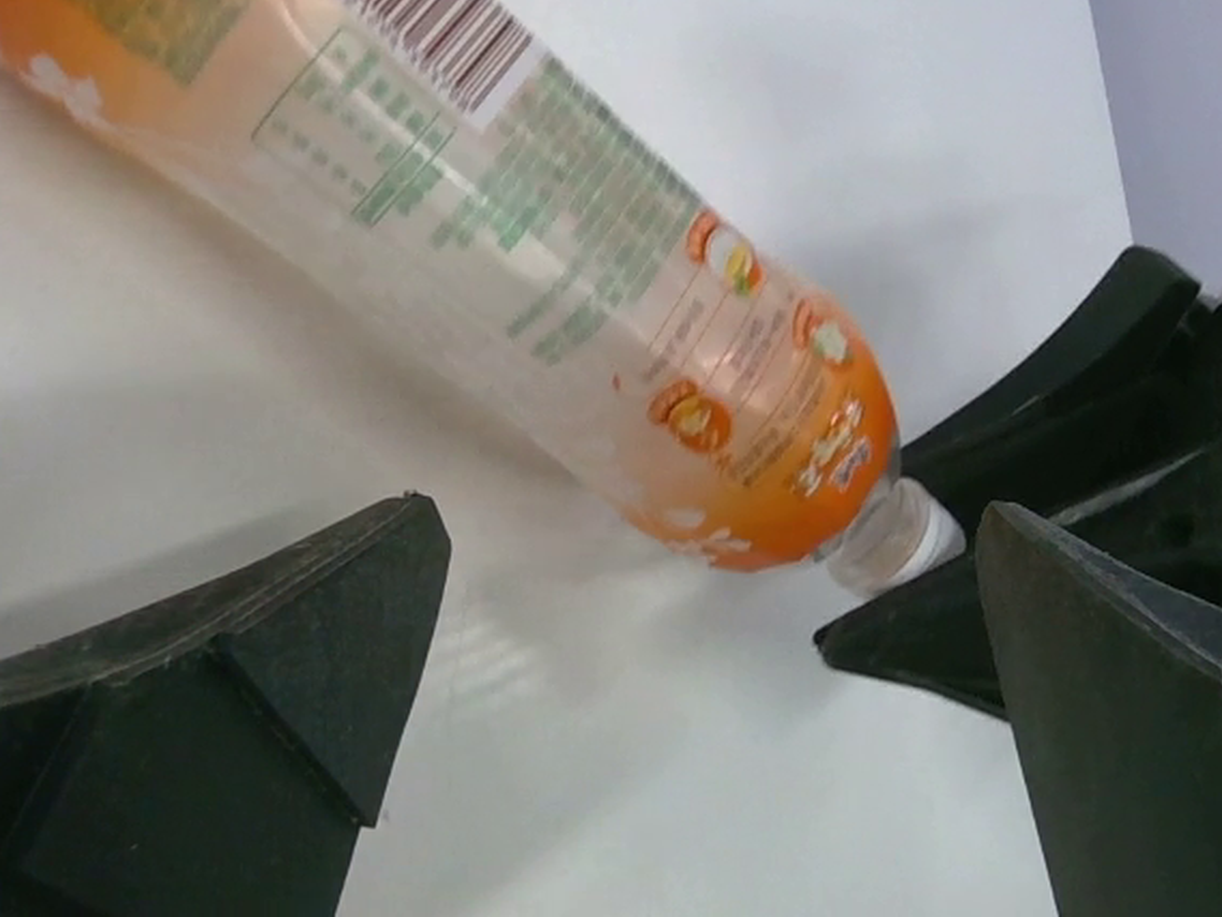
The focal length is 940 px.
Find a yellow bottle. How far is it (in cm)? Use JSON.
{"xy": [258, 31], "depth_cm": 12.8}
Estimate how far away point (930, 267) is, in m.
0.405
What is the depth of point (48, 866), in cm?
6.6
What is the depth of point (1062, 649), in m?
0.109
